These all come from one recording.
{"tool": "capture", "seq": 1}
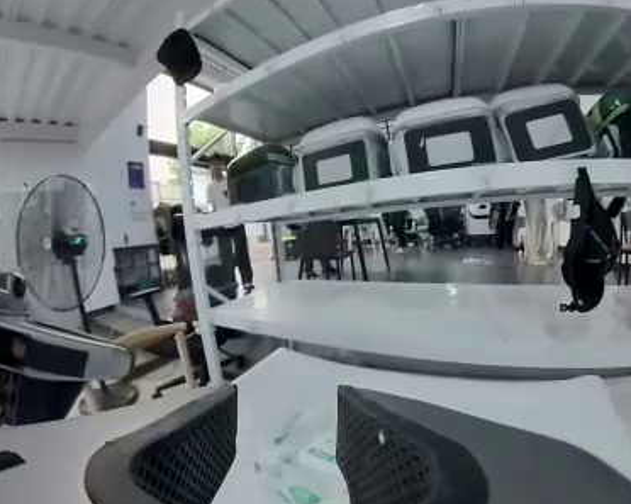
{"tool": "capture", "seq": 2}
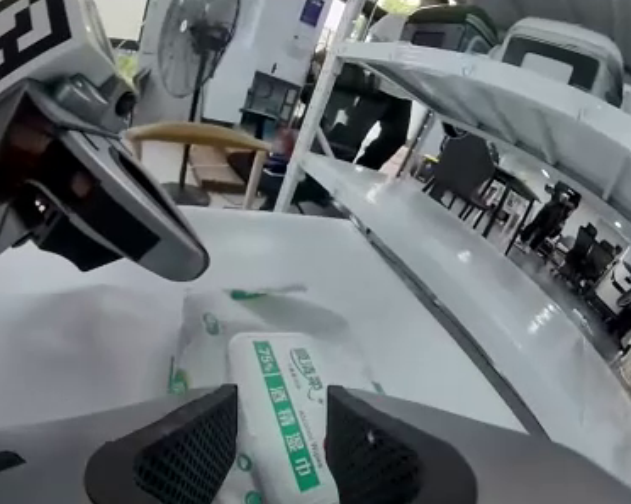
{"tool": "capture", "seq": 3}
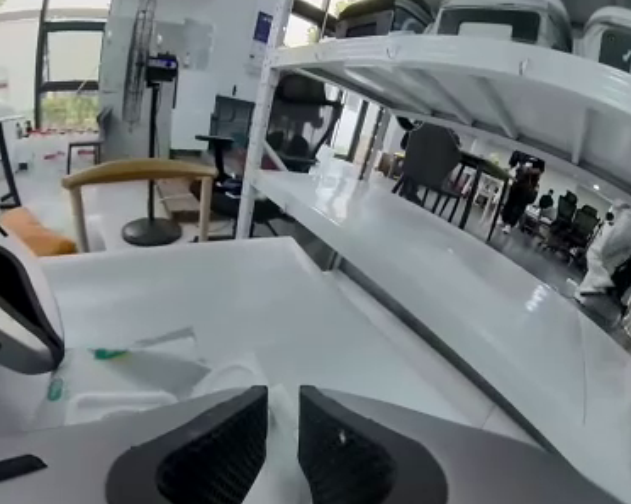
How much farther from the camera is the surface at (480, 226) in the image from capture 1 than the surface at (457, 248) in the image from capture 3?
397 cm.
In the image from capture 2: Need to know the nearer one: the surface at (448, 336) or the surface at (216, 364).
The surface at (216, 364).
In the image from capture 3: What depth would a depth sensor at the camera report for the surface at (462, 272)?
54 cm.
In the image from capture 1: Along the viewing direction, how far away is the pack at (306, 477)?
22 cm.
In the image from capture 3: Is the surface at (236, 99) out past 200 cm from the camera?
Yes.
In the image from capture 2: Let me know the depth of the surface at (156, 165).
189 cm.
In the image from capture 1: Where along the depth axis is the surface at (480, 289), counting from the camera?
97 cm.
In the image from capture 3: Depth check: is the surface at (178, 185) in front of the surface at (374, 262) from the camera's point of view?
No.
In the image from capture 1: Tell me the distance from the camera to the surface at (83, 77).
182 cm.
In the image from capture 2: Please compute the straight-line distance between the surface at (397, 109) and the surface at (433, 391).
147 cm.
